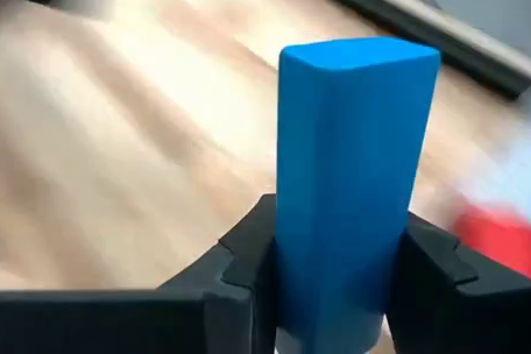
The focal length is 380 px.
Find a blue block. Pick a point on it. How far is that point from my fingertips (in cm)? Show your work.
Where the fingertips would meet: pixel (326, 211), depth ≈ 10.9 cm
Blue block: pixel (356, 87), depth ≈ 5.7 cm
Ahead = object depth - fingertip depth = 5.7 - 10.9 = -5.2 cm
Right of the fingertips ≈ 0.0 cm
Down from the fingertips ≈ -2.7 cm
Total distance = sqrt(ahead^2 + right^2 + down^2) = sqrt((-5.2)^2 + 0.0^2 + (-2.7)^2) = 5.9 cm
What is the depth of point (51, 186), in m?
0.346
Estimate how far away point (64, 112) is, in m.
0.383
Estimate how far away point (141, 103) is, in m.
0.370
